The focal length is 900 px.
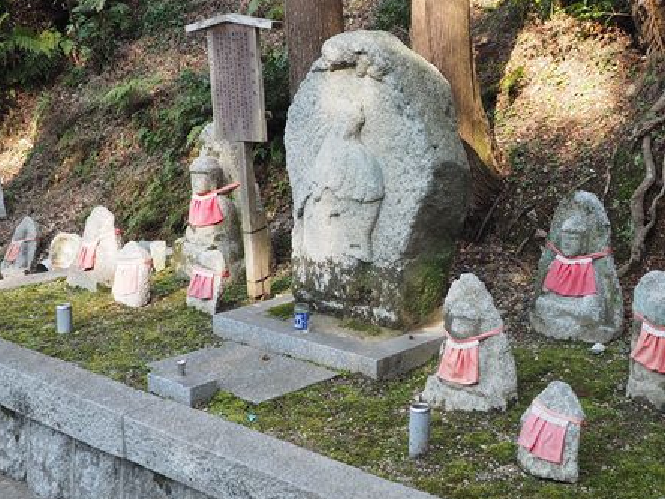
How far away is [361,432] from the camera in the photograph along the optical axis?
428cm

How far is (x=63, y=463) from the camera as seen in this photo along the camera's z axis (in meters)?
5.03

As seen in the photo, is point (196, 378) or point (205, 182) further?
point (205, 182)

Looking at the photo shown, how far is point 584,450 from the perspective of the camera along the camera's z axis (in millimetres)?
3927

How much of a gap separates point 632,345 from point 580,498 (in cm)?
110

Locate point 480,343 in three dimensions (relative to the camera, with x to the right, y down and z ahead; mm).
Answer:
(719, 459, 4348)

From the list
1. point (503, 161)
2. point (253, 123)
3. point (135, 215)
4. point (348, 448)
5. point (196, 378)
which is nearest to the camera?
point (348, 448)

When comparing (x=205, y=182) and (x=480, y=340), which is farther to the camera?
(x=205, y=182)

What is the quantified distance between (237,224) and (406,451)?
3298mm

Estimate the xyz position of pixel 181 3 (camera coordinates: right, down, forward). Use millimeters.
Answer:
(-2100, -3452, 12713)

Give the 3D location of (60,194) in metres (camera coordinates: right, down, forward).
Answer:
(-3.24, -0.68, 11.17)

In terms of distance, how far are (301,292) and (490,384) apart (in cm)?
175

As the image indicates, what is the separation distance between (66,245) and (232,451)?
419 cm

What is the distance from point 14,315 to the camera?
6.47m

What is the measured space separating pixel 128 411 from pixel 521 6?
6.14 meters

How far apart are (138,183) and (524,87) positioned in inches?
177

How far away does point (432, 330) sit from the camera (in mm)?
5412

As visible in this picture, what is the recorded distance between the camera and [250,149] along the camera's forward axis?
21.2 ft

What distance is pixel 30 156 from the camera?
1197 cm

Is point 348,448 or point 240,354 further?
point 240,354

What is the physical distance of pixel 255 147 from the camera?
9.21 metres

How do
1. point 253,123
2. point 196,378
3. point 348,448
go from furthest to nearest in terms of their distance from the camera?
point 253,123
point 196,378
point 348,448

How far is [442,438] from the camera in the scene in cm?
414
